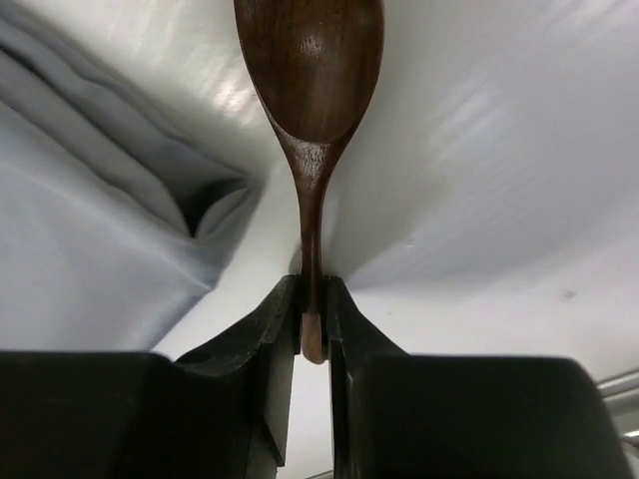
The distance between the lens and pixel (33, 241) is 14.9 cm.
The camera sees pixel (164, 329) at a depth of 17.5 cm.
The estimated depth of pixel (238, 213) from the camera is 11.6 cm.
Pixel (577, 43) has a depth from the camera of 8.8 cm.
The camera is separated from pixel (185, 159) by 11.6 cm.
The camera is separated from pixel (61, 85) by 10.5 cm.
